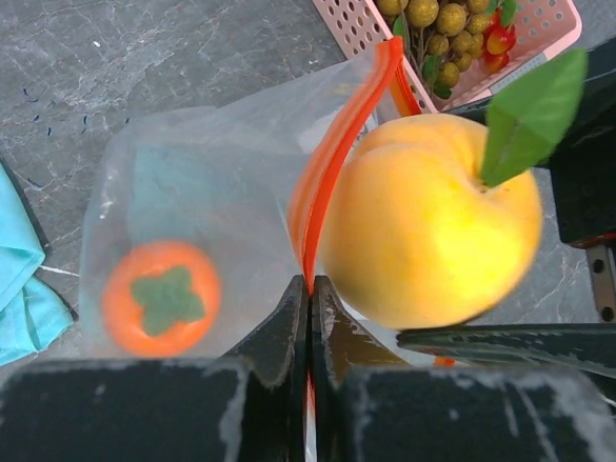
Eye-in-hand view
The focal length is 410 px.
### Which one is closer up, the point at (488, 159) or the red strawberry seen at (497, 41)?
the point at (488, 159)

### How far is the red strawberry seen at (497, 41) to the point at (488, 159)?
364 mm

### How distant is the point at (311, 72) from the green calyx seen at (161, 297)?
248 mm

### I need to know which is nearer the camera, the point at (580, 137) or the green calyx seen at (161, 297).
the point at (580, 137)

### how far away is the point at (249, 287) from the point at (580, 137)
244 mm

